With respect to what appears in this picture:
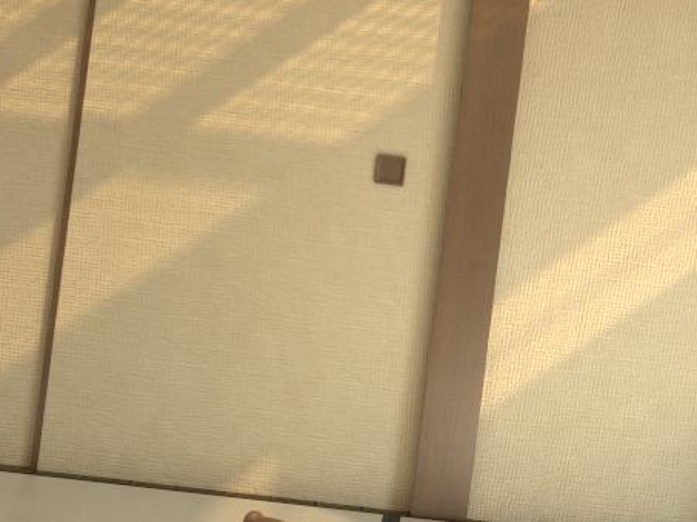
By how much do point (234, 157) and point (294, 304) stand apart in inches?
21.2

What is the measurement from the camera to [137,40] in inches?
185

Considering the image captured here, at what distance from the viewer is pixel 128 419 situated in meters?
4.80

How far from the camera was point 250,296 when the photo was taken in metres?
4.74

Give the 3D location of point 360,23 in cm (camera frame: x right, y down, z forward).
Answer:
(4, -81, 465)

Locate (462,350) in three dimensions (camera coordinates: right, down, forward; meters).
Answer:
(0.38, 0.30, 4.62)

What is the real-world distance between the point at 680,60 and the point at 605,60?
261 millimetres

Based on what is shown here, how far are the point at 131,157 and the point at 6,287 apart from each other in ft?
2.01

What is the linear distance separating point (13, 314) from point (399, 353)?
1.32m

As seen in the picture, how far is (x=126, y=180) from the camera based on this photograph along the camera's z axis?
4746 millimetres

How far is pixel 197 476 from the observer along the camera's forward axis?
15.7 ft

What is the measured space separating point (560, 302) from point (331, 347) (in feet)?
2.62

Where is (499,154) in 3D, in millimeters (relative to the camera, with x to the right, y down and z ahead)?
(506, -357, 4563)

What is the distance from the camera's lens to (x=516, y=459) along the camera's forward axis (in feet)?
15.4

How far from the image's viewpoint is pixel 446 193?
4.67 m

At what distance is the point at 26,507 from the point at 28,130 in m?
1.28

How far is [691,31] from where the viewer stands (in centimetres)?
456

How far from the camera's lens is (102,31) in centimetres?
472
